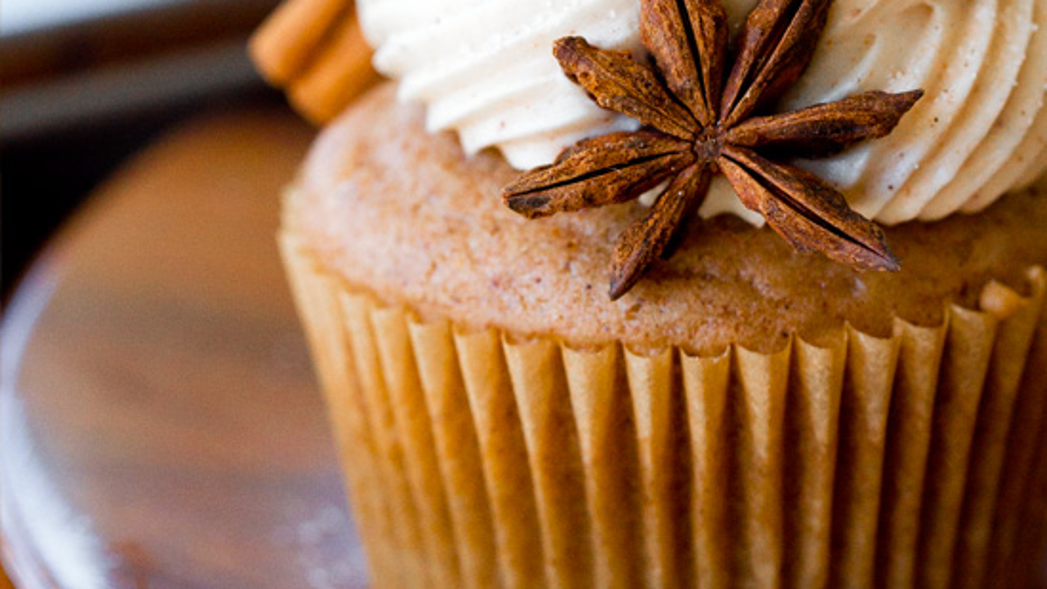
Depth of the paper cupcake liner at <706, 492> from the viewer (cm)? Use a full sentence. The distance between the lens and the paper cupcake liner at <706, 492> is 26.0 centimetres.
